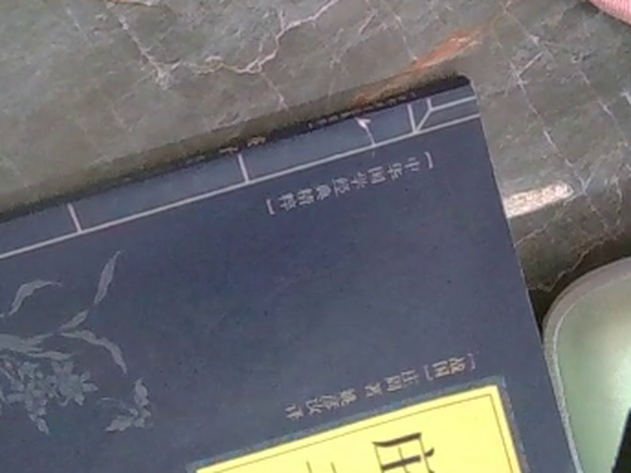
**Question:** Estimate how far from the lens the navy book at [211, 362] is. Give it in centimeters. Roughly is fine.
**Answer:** 21 cm from the camera.

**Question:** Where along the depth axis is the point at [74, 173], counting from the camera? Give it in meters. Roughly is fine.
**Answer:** Around 0.20 m.

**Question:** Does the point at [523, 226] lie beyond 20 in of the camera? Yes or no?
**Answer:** no

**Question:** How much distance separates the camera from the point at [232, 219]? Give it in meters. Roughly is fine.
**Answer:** Its depth is about 0.20 m.

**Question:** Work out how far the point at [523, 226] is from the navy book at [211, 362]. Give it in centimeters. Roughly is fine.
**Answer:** It comes to 10 cm.

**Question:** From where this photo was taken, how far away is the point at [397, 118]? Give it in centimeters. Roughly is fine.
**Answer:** It's about 20 cm away.

